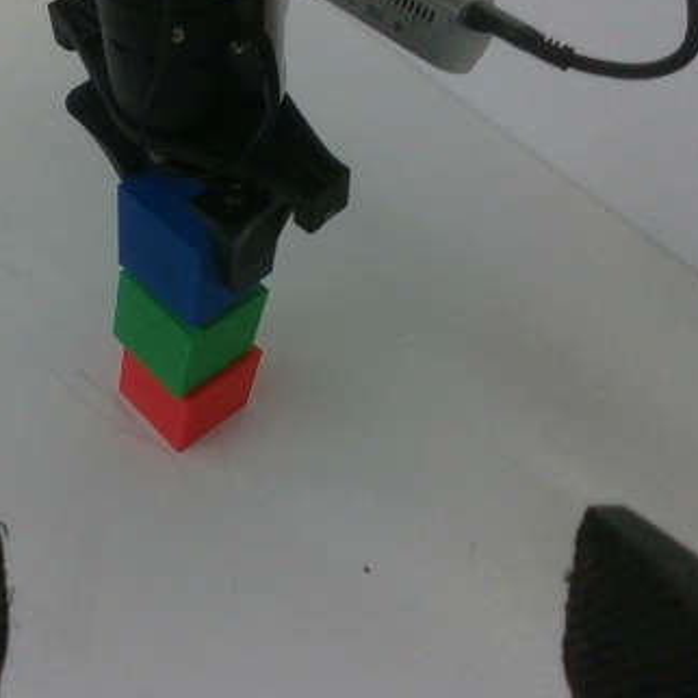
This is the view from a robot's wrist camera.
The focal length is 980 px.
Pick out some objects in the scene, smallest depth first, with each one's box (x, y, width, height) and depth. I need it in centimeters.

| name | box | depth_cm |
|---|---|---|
| green cube | [115, 271, 154, 126] | 44.9 |
| red cube | [119, 347, 143, 104] | 49.0 |

